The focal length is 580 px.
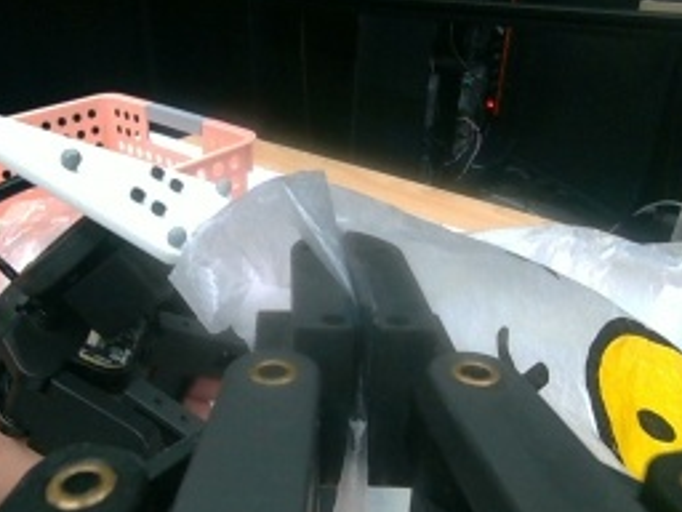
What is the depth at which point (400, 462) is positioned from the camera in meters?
0.083

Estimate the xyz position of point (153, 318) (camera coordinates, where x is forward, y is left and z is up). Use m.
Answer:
(0.210, 0.070, -0.023)

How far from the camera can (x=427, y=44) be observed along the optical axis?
5.832ft

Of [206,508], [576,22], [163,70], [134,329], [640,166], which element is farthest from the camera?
[640,166]

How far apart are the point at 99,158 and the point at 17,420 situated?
0.081 metres

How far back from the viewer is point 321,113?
1675 mm

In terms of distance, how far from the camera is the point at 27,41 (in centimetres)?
109.3

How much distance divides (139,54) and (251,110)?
1.116ft

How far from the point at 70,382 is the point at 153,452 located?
0.106 ft

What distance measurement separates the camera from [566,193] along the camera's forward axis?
180.5cm

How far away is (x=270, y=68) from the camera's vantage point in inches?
60.19

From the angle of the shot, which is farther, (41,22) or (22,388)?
(41,22)

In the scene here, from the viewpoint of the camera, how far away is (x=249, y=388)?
0.222 ft

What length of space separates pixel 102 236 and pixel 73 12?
4.030 feet

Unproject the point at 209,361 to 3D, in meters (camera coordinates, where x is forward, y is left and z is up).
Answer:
(0.229, 0.053, -0.042)

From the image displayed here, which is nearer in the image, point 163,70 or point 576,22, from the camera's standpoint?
point 576,22

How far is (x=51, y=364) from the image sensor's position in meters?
0.166

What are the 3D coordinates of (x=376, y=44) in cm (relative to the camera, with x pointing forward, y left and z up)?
(167.6, -9.9, 60.6)

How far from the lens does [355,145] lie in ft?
5.897

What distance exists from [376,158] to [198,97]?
2.035ft

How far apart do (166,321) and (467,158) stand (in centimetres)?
184.9

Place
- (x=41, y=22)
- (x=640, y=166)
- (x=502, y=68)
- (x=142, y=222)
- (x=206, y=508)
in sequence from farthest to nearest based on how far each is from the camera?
(x=502, y=68) → (x=640, y=166) → (x=41, y=22) → (x=142, y=222) → (x=206, y=508)

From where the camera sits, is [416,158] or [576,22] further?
[416,158]
